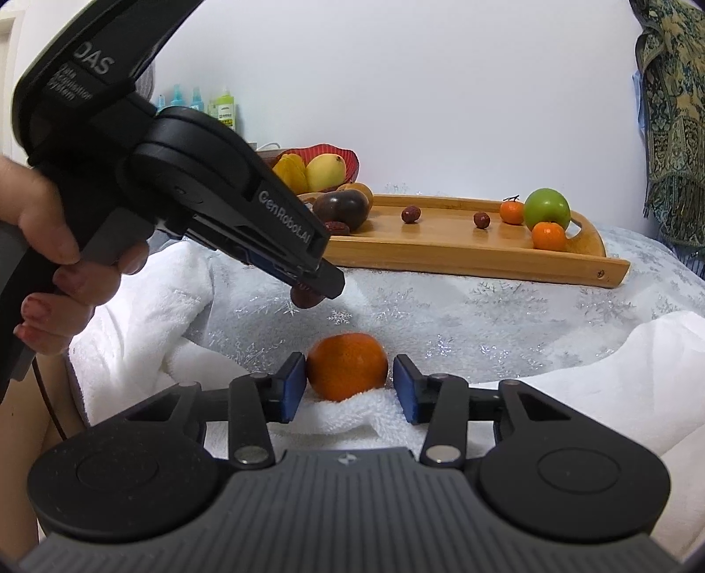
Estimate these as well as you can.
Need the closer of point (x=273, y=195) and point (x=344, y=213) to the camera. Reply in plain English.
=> Depth-wise, of point (x=273, y=195) and point (x=344, y=213), the nearer is point (x=273, y=195).
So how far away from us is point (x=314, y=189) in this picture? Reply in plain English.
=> The z-distance from the camera to point (x=314, y=189) is 0.574 meters.
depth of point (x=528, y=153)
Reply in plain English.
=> From the viewpoint of this photo, point (x=528, y=153) is 0.630 meters away.
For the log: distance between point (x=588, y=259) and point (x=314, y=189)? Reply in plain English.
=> Measured point to point, point (x=588, y=259) and point (x=314, y=189) are 0.464 meters apart.
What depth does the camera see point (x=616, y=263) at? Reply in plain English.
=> In camera coordinates, point (x=616, y=263) has a depth of 0.212 meters.
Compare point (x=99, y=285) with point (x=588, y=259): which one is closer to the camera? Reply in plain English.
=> Checking point (x=99, y=285) against point (x=588, y=259), the one with less depth is point (x=99, y=285).
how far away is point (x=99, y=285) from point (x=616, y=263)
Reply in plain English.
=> The Euclidean distance from point (x=616, y=263) to point (x=99, y=285) measures 0.344 meters.
